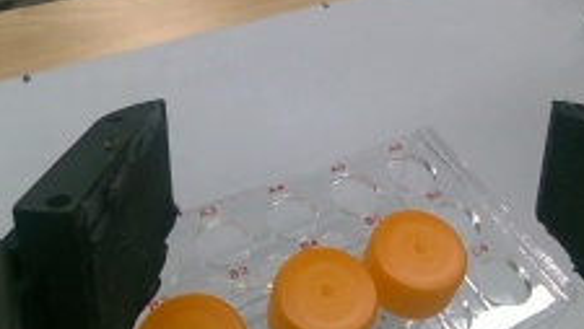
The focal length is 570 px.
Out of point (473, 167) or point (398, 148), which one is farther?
point (473, 167)

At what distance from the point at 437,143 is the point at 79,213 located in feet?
0.53

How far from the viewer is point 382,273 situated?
0.12 meters

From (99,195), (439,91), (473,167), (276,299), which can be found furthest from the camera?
(439,91)

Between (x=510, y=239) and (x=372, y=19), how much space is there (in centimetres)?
23.7

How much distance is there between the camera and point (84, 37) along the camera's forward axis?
0.38m

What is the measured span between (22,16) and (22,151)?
154 mm

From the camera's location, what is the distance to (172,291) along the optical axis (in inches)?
6.45

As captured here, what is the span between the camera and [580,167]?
0.09 metres

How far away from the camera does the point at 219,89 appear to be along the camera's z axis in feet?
1.07

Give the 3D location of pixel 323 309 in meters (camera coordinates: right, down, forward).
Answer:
(0.006, 0.027, 0.107)

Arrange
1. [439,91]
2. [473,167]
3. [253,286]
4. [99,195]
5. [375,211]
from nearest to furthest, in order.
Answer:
1. [99,195]
2. [253,286]
3. [375,211]
4. [473,167]
5. [439,91]

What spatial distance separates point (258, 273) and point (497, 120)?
21.2cm

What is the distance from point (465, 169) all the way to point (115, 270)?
0.496ft

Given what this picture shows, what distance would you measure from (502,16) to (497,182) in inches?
6.47

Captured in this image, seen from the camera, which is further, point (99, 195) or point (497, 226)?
point (497, 226)

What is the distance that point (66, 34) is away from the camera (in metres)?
0.38

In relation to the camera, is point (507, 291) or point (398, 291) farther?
point (507, 291)

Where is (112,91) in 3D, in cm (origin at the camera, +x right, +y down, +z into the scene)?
(-10.1, -4.1, 31.7)

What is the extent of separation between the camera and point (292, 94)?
0.33m

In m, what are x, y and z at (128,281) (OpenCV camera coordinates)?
(-0.024, 0.017, 0.085)

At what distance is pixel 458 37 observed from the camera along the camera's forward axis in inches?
14.93

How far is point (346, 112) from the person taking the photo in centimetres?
32.1
